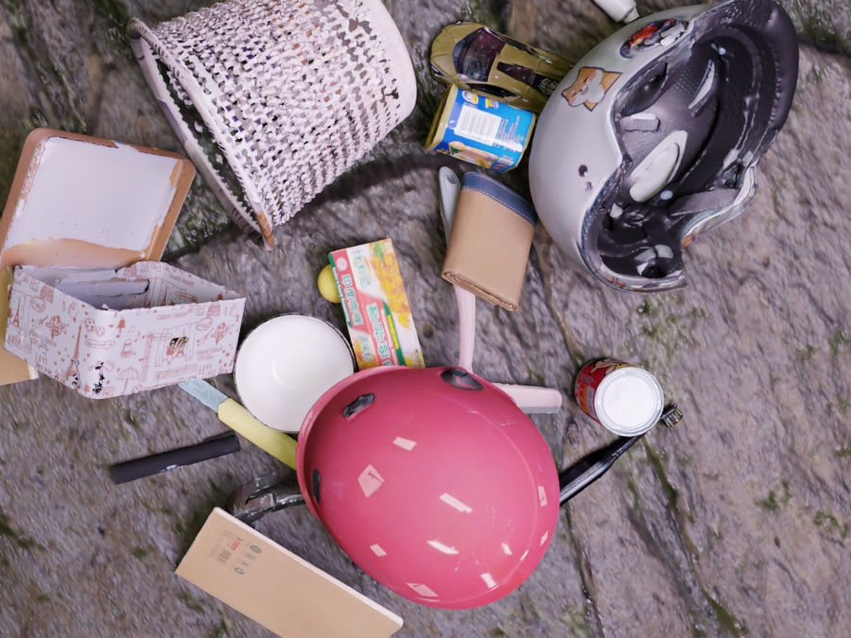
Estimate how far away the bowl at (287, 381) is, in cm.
86.2
